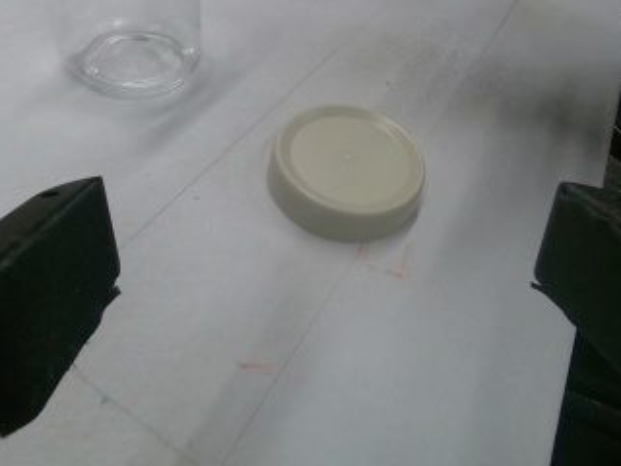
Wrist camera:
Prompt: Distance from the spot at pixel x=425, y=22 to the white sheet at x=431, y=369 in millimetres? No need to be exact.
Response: 295 millimeters

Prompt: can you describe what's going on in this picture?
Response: a round cream lid sits on a white surface between two dark gripper fingers. part of a clear, see-through container shows at the top left. the surface has faint pencil-like lines and a few small reddish marks.

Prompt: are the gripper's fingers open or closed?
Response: they're open, with a wide gap between them.

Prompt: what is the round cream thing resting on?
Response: it's resting on a white, paper-like surface with some lines and marks on it.

